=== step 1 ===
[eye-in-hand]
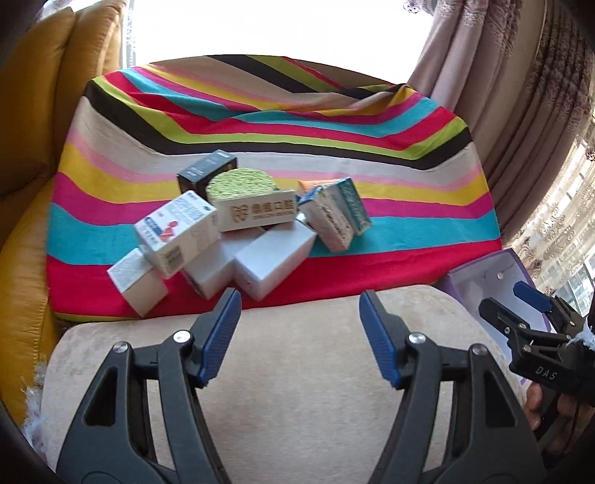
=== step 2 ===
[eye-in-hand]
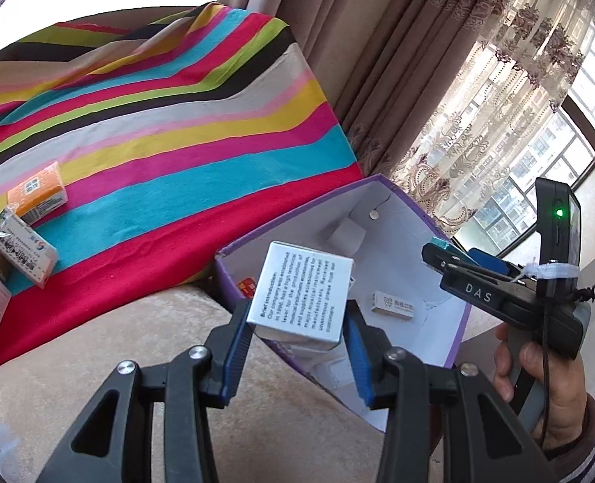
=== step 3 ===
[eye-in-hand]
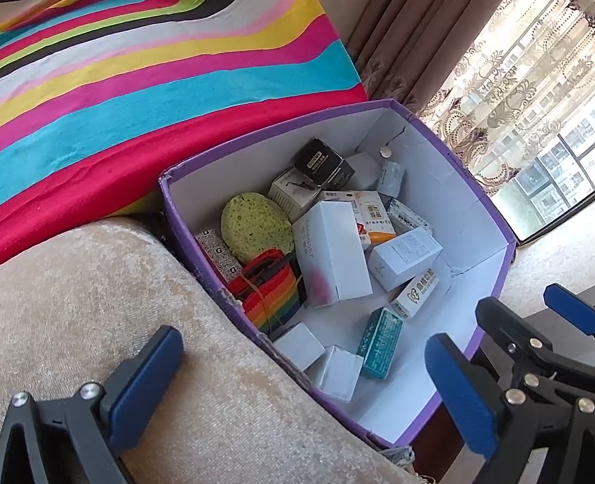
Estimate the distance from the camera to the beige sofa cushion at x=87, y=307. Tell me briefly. 89 mm from the camera.
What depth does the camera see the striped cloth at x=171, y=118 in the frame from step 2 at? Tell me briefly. 302 mm from the camera.
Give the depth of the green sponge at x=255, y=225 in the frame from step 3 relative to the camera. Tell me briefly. 273 mm, roughly.
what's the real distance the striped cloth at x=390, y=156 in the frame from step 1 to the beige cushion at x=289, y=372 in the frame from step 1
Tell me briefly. Somewhere around 525 mm.
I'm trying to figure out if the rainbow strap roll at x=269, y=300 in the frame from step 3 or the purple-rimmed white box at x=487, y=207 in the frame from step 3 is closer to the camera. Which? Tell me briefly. Going with the rainbow strap roll.
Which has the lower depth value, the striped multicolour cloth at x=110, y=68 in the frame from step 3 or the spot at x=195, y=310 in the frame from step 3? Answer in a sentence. I'd say the spot at x=195, y=310 in the frame from step 3.
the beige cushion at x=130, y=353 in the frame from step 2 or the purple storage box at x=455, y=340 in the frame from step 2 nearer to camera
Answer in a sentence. It's the beige cushion.
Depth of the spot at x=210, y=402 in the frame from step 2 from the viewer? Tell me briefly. Around 64 mm.
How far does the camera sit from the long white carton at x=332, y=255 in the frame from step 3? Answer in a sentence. The long white carton at x=332, y=255 in the frame from step 3 sits about 240 mm away.
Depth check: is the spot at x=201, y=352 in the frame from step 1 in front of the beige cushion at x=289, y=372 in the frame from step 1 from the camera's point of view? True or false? True
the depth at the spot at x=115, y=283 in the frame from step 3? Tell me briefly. Depth: 105 mm.
